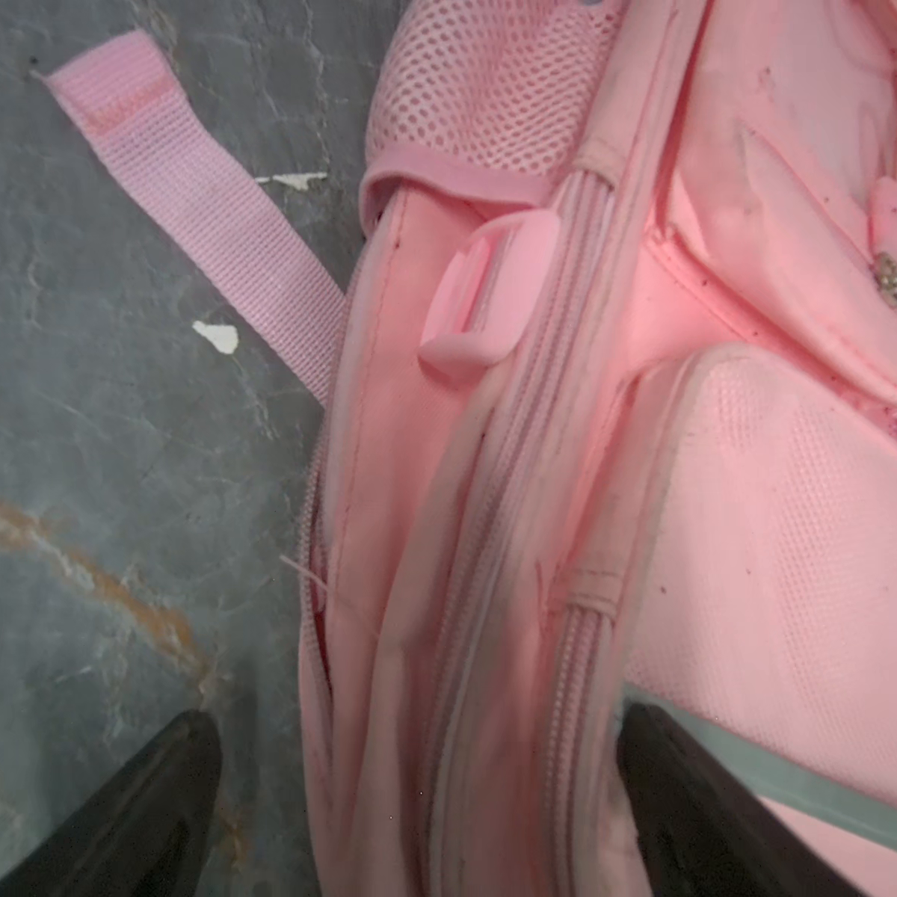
If a robot cleared objects in order of distance from the camera, farthest first, would the pink buckle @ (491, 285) be cleared before the metal zip slider? Format: JSON
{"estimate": "no"}

Judging sizes from this photo as if everything were the same distance away, would you overestimate or underestimate the size of the metal zip slider relative to the pink buckle? Format: JSON
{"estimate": "underestimate"}

If you widened the canvas to add room next to the pink buckle on the side away from the metal zip slider, which edge would you extend, right or left? Format: JSON
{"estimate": "left"}

In a horizontally mirrored copy of this shot, the metal zip slider sits on which side of the pink buckle, left or right? Format: JSON
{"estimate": "left"}

